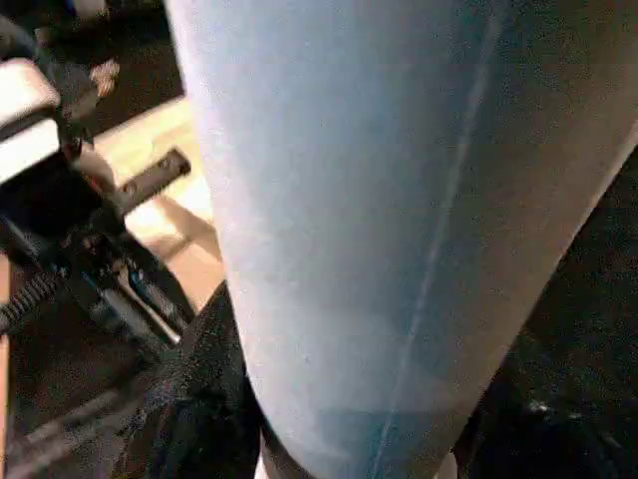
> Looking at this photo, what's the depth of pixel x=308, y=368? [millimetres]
It's roughly 62mm from the lens.
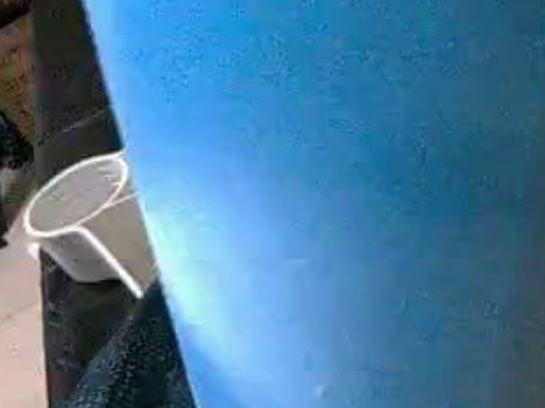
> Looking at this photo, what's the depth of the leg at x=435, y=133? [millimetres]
It's roughly 40mm from the lens.
